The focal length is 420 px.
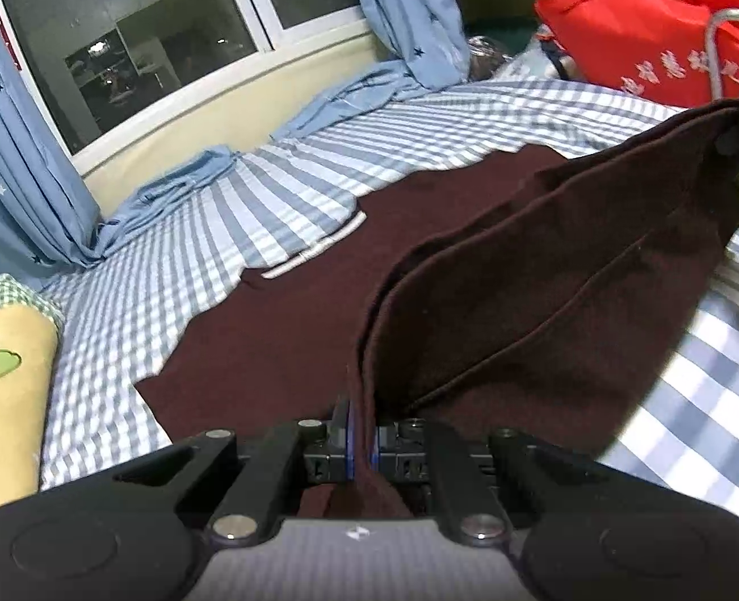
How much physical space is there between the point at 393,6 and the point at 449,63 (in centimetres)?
26.4

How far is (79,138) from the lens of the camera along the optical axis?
1125 mm

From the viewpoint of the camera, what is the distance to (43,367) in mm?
591

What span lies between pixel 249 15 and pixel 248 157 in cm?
55.4

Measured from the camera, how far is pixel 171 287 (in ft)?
2.29

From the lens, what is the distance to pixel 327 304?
46.5cm

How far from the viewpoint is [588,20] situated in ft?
1.93

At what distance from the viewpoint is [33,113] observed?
84.0cm

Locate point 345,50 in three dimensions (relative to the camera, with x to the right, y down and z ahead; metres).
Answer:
(-0.081, -0.887, 1.309)

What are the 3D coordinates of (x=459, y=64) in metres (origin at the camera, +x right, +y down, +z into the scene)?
(0.281, -0.727, 1.135)

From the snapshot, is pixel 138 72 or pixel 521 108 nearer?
pixel 521 108

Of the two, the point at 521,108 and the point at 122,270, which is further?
the point at 122,270

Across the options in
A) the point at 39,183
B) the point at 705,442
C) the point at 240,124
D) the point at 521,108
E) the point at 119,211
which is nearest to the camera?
the point at 705,442

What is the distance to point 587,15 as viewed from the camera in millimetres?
583

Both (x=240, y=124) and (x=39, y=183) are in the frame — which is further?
(x=240, y=124)

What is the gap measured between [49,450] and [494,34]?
63.86 inches

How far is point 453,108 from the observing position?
941 mm

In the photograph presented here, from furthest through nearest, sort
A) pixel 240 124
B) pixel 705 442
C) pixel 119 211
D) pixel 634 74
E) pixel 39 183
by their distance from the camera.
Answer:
pixel 240 124
pixel 119 211
pixel 39 183
pixel 634 74
pixel 705 442

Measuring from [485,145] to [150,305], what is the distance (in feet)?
2.17

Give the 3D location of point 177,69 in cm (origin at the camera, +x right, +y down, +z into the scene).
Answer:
(-66.7, -81.2, 120.1)

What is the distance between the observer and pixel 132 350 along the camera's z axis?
57.7 centimetres

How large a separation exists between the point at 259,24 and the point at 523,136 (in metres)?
1.10

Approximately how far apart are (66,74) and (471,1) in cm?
149.4
